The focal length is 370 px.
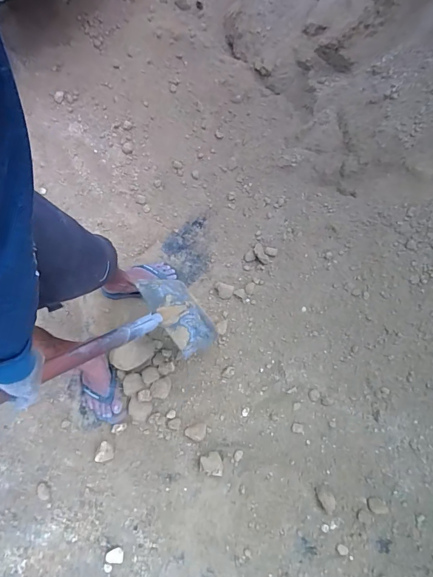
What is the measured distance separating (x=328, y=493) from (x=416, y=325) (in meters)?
0.530

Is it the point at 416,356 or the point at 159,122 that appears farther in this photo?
the point at 159,122

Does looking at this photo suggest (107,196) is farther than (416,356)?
Yes

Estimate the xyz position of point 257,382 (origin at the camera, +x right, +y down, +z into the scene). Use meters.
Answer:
(0.125, 0.287, 1.113)

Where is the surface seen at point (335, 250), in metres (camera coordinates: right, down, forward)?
(0.362, -0.116, 1.116)

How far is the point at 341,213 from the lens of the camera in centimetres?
112.6

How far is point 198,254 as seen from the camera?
1235mm

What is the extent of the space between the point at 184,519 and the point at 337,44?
4.656 ft

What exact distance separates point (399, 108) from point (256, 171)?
456 mm

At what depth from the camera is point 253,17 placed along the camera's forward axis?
1.205m

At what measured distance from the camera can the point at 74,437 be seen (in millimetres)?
1077

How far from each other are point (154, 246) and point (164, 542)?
2.877 feet

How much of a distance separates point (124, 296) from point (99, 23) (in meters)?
1.010

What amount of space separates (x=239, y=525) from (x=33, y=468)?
1.982 feet

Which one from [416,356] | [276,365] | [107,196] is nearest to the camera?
[416,356]

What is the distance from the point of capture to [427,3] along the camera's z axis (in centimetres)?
92.8

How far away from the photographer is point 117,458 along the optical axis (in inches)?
41.64

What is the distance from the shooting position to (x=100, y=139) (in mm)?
1310

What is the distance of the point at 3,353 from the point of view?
490mm

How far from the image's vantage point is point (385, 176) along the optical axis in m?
1.052

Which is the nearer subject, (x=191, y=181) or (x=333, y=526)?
(x=333, y=526)

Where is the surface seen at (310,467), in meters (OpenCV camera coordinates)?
(0.271, 0.518, 1.055)

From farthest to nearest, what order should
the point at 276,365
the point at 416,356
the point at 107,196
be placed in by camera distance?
1. the point at 107,196
2. the point at 276,365
3. the point at 416,356
